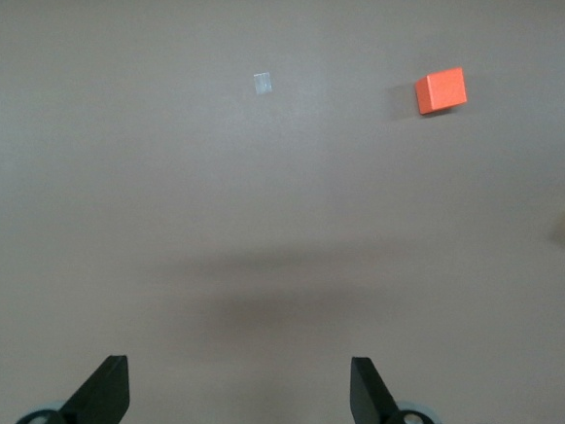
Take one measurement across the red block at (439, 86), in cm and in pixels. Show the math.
Physical span ≈ 5.0 cm
Opposite edges: (436, 72), (445, 108)
Span in the image = sqrt((445 - 436)^2 + (108 - 72)^2) = 37 px
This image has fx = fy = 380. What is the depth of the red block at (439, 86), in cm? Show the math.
Depth = focal length * physical span / span in the image = 380 * 5.0 / 37 = 51.4 cm
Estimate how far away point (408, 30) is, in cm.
55.2
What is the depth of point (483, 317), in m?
0.618
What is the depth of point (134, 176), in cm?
59.9
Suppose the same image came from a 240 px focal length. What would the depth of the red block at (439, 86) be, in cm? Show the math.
Depth = focal length * physical span / span in the image = 240 * 5.0 / 37 = 32.4 cm
